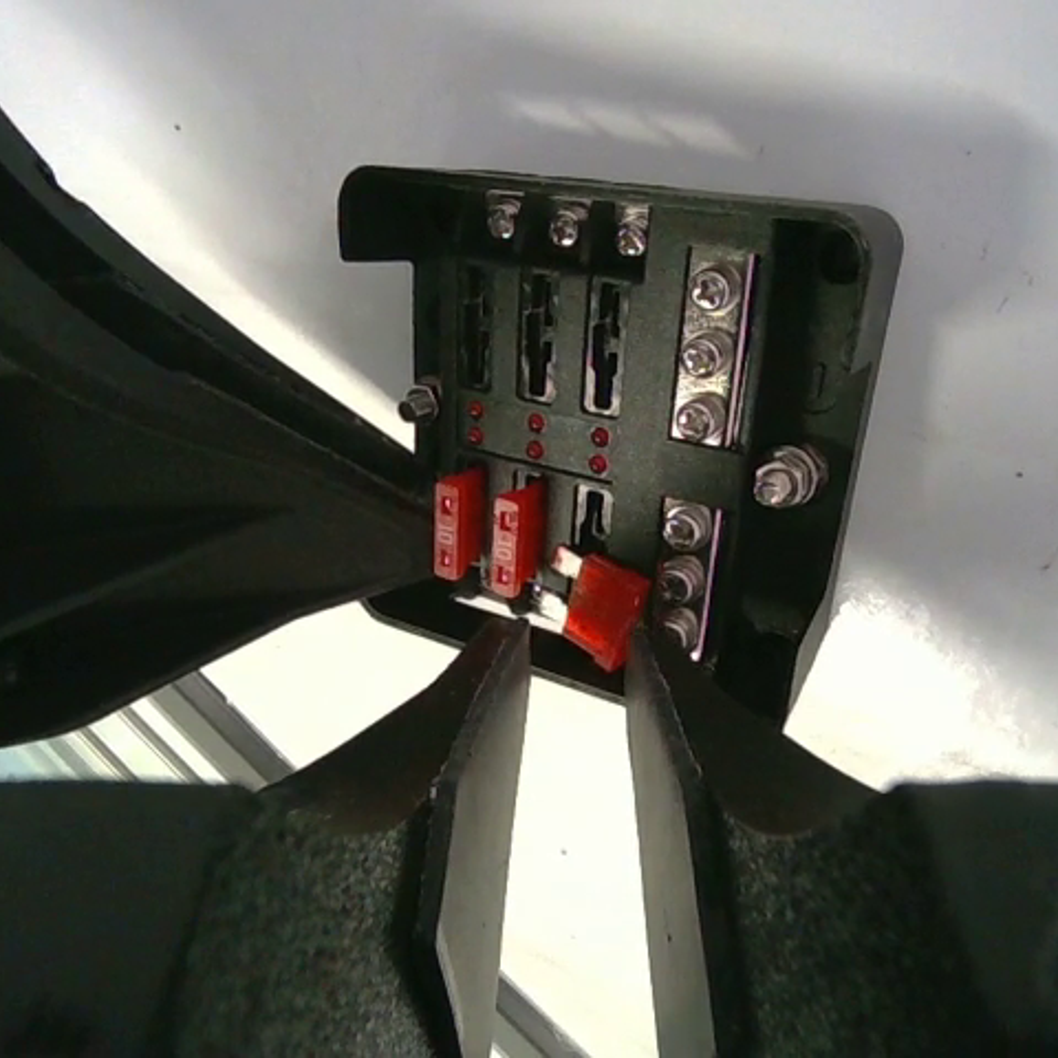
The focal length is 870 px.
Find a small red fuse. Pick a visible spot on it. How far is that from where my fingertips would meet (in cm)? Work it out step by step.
Where the fingertips would meet: pixel (559, 640), depth ≈ 14.9 cm
Small red fuse: pixel (609, 594), depth ≈ 14.8 cm
Forward = object depth - fingertip depth = 14.8 - 14.9 = -0.1 cm
Right of the fingertips ≈ 0.8 cm
Down from the fingertips ≈ -0.8 cm
Distance = sqrt(forward^2 + right^2 + down^2) = sqrt((-0.1)^2 + 0.8^2 + (-0.8)^2) = 1.1 cm
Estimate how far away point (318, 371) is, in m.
0.201
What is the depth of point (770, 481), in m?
0.136
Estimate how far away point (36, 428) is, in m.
0.112
